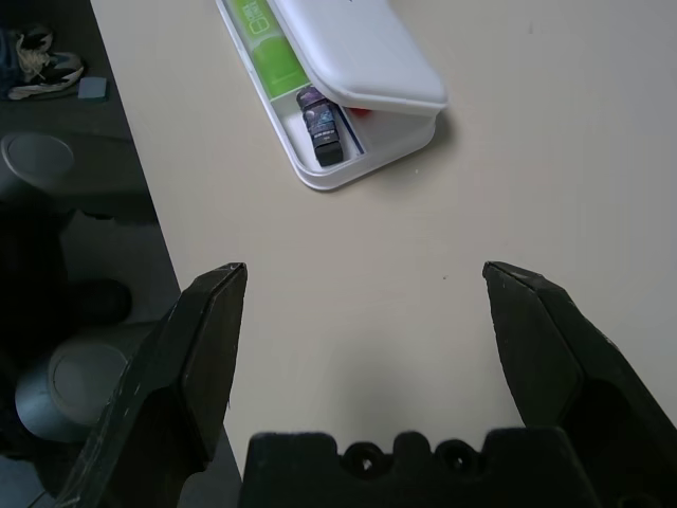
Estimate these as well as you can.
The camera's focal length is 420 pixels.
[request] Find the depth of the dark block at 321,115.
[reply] 24.2 centimeters
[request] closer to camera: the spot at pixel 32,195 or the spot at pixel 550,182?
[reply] the spot at pixel 550,182
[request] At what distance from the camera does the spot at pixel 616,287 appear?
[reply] 19.8 centimeters
